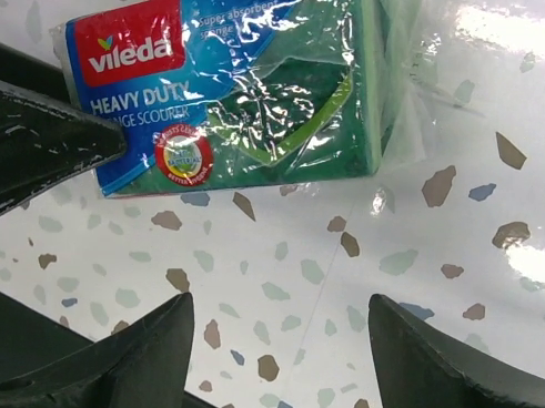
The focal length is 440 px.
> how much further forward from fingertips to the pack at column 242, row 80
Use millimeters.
61
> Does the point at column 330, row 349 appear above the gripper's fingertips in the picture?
no
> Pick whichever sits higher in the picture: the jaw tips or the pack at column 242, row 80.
the pack at column 242, row 80
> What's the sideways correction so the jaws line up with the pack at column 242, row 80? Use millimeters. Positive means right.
-13
